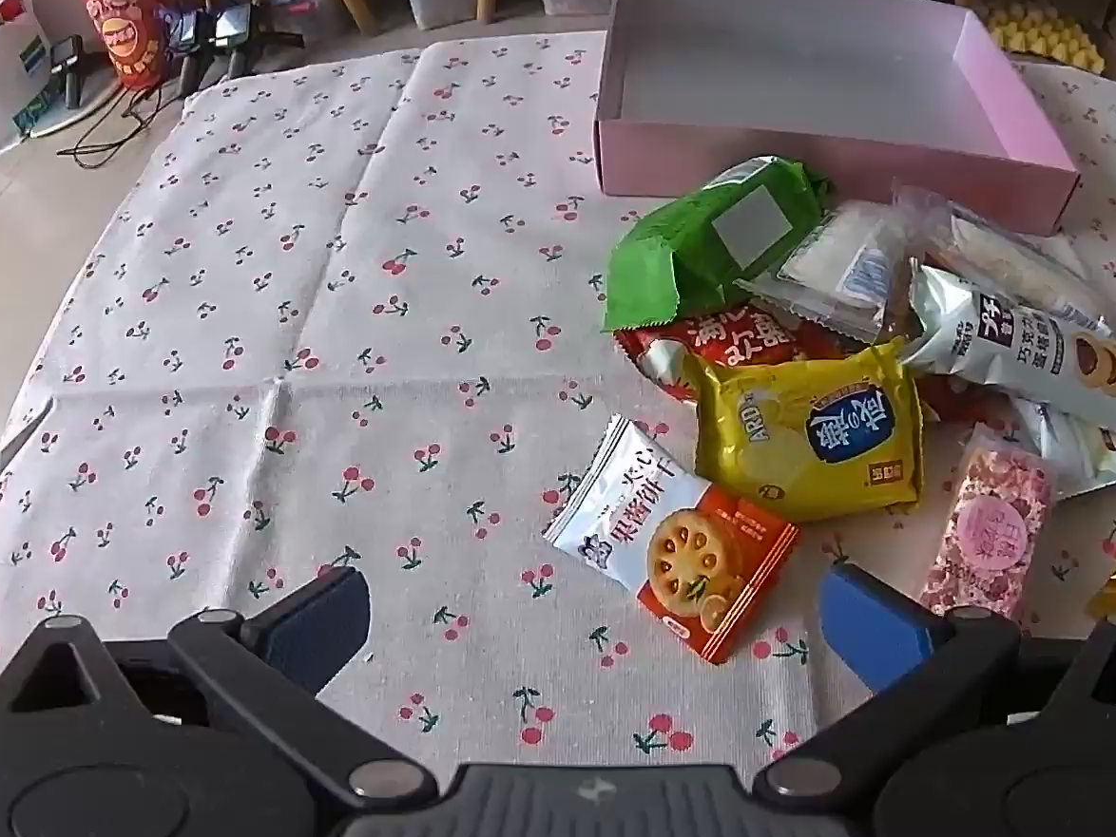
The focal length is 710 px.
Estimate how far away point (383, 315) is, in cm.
30.6
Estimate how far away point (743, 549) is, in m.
0.211
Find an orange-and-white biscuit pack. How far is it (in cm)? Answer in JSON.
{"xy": [677, 546], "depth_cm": 21.6}
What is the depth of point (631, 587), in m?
0.221
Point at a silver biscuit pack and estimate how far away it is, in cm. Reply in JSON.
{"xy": [1029, 351], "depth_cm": 21.9}
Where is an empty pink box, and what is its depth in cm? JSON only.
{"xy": [829, 152], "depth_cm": 29.5}
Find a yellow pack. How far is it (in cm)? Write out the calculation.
Pixel: (819, 437)
Endpoints: (800, 361), (816, 519)
Apparent size = √((816 − 800)² + (519 − 361)²) = 159 px
True size ≈ 5.3 cm
Distance from the camera = focal length × true size / apparent size = 710 × 5.3 / 159 = 23.7 cm
